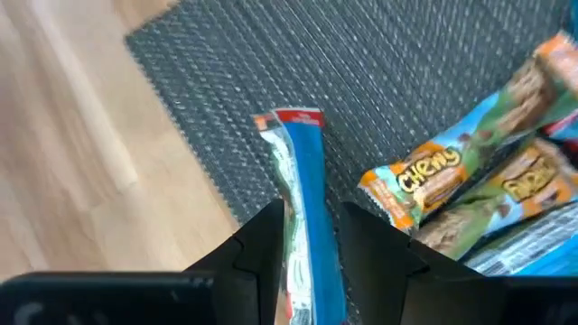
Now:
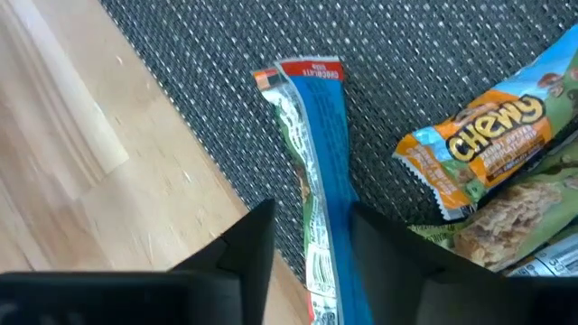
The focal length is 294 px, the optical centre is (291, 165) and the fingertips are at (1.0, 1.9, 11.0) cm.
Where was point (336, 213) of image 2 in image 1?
[314, 228]
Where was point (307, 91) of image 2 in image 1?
[295, 134]
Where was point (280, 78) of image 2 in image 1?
[275, 122]
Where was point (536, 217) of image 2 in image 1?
[457, 234]
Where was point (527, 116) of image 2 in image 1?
[450, 162]
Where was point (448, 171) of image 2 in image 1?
[398, 200]
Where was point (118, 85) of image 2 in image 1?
[136, 117]
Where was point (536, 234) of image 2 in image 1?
[457, 247]
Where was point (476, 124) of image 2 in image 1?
[417, 165]
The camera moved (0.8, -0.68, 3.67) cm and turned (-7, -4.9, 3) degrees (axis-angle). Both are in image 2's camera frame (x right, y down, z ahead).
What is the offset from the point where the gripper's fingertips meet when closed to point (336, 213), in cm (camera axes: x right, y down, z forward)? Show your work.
Same point in image 1: (314, 228)
Lens distortion: small
With the camera's turn undone = (314, 228) rotated by (7, 4.9, -3) degrees = (341, 190)
Parallax in y = 190 - 213 = -23 px
Pixels from centre = 190 - 165 = 25 px
Depth = (focal length * move down - pixels from centre * move ahead) / parallax = (294 * (-0.68) - 25 * 3.67) / (-23) = (-199.92 - 91.75) / (-23) = -291.67 / (-23) = 12.7 cm
Right of the camera = (x - centre x) * depth / focal length = (336 - 291) * 12.7 / 294 = 1.9 cm
Down from the camera = (y - centre y) * depth / focal length = (213 - 165) * 12.7 / 294 = 2.1 cm
Offset = (right, down, depth) - fingertips = (1.9, 2.1, 12.7) - (1.0, 1.9, 11.0) = (0.9, 0.2, 1.7) cm
Between the fingers? no
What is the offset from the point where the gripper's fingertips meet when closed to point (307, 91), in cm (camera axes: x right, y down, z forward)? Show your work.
Same point in image 1: (295, 134)
Lens distortion: small
With the camera's turn undone = (295, 134) rotated by (7, 4.9, -3) degrees = (318, 96)
Parallax in x = 318 - 307 = 11 px
Pixels from centre = 318 - 291 = 27 px
Depth = (focal length * move right - pixels from centre * move ahead) / parallax = (294 * 0.8 - 27 * 3.67) / 11 = (235.2 - 99.09) / 11 = 136.11 / 11 = 12.4 cm
Right of the camera = (x - centre x) * depth / focal length = (307 - 291) * 12.4 / 294 = 0.7 cm
Down from the camera = (y - centre y) * depth / focal length = (91 - 165) * 12.4 / 294 = -3.1 cm
Offset = (right, down, depth) - fingertips = (0.7, -3.1, 12.4) - (1.0, 1.9, 11.0) = (-0.3, -5.0, 1.4) cm
Between the fingers? no
